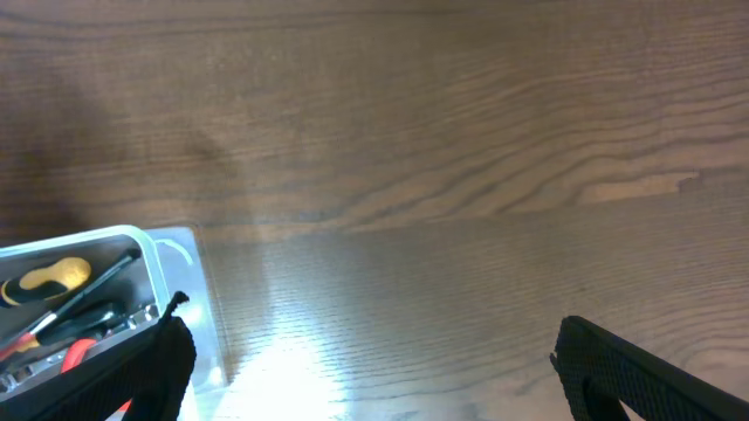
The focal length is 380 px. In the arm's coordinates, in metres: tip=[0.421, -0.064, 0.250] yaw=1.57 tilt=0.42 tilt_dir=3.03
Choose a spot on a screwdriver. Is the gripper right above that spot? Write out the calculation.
Screwdriver: pixel (53, 280)
Spot straight below the gripper: (358, 243)
Error right in the image ≈ -0.255 m
Error up in the image ≈ -0.029 m
Image right, in the arm's axes = (cos(yaw), sin(yaw)) = (cos(1.57), sin(1.57)) = (0.001, 1.000)
Image up, in the arm's axes = (-sin(yaw), cos(yaw)) = (-1.000, 0.001)
Move = error right × image right + error up × image up = -0.255 × (0.001, 1.000) + (-0.029) × (-1.000, 0.001) = (0.029, -0.255) m
New position = tip + move = (0.421, -0.064) + (0.029, -0.255) = (0.450, -0.319) m
Length of the move = √(0.029² + (-0.255)²) = 0.257 m
Lined up (within 0.02 m)? 0.257 ≥ 0.02, so no
